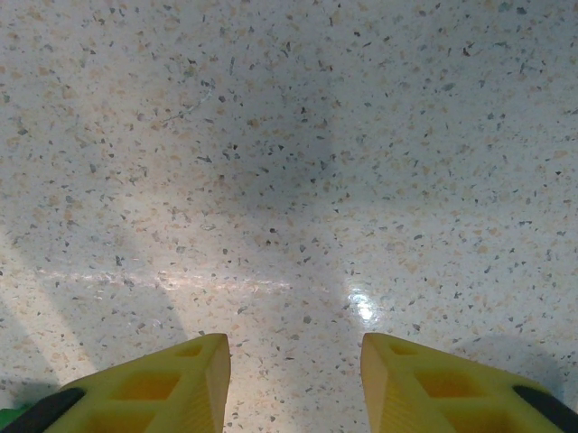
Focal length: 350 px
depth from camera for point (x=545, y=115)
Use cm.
13.5 centimeters.
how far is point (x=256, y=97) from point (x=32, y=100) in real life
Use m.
0.078 meters.
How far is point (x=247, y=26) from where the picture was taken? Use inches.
4.7 inches.
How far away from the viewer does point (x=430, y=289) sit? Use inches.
6.1 inches.
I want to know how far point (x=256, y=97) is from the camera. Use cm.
12.7 centimeters.
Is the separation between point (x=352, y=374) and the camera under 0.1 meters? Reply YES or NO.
NO.
